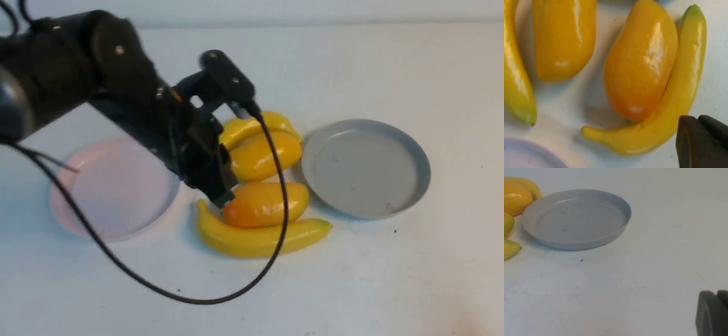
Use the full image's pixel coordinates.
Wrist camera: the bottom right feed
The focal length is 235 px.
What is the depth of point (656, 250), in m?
0.382
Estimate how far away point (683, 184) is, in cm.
58.4
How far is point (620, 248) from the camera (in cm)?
38.5
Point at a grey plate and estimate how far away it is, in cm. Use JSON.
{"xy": [578, 218], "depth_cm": 44.7}
